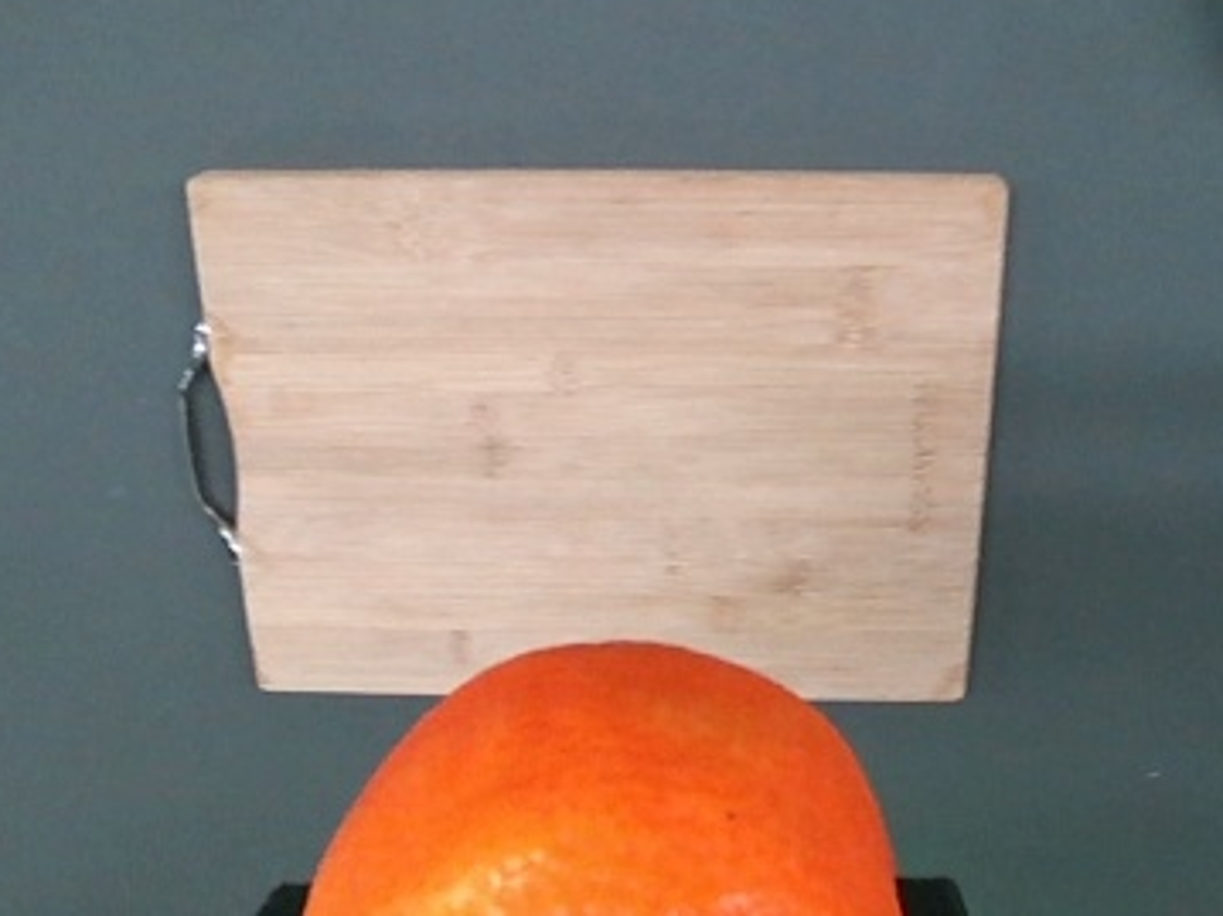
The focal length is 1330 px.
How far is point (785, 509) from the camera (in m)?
0.58
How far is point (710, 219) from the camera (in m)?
0.53
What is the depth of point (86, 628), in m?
0.62
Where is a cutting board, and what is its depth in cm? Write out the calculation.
Position in the image: (543, 410)
Endpoints: (231, 432), (987, 438)
Size in the image = √((987 - 231)² + (438 - 432)²) = 756 px
Real size ≈ 32.8 cm
Distance from the camera = focal length × real size / size in the image = 1330 × 32.8 / 756 = 57.7 cm
